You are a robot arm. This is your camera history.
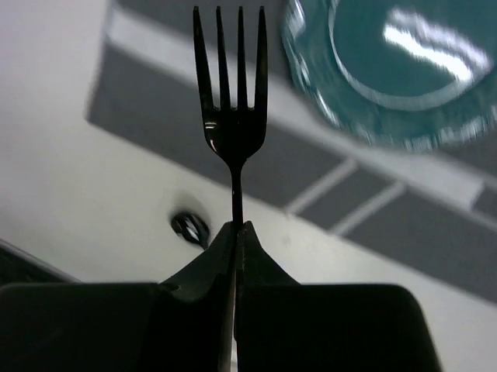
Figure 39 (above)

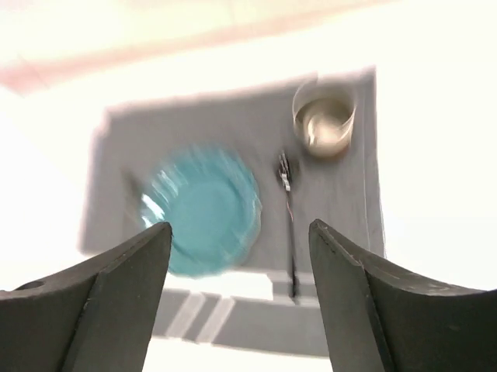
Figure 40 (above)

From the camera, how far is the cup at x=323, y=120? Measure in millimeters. 442 mm
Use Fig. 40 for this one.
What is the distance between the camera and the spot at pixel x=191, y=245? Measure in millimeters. 505 mm
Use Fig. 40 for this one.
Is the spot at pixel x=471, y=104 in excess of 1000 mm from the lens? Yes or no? no
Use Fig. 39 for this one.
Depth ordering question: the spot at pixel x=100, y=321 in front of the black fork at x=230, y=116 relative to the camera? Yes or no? yes
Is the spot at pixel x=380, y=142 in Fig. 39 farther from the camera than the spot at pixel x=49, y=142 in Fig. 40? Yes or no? no
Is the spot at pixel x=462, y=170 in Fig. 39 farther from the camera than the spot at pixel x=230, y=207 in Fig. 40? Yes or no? no
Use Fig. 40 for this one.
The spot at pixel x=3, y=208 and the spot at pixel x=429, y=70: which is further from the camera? the spot at pixel x=3, y=208
